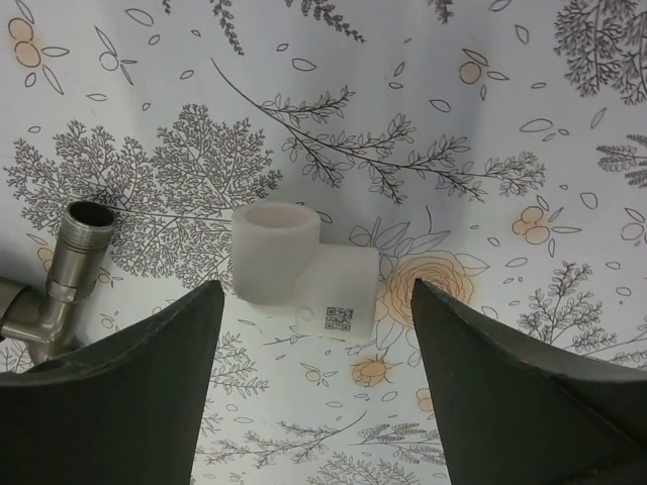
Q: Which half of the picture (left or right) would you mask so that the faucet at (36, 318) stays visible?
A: right
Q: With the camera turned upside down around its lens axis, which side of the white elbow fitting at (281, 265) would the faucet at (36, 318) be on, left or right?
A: right
